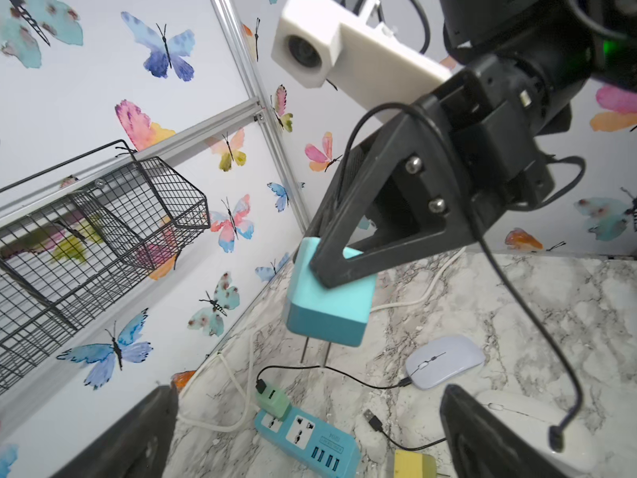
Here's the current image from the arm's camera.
How much farther from the camera is the spot at pixel x=161, y=38 than the spot at pixel x=561, y=320?
80 mm.
What is the depth value of the spot at pixel x=320, y=27?
118 mm.
The blue power strip near x=309, y=442 — depth?
357 mm.
Distance, the marble table near x=579, y=331 to the spot at pixel x=293, y=381?
438 mm.
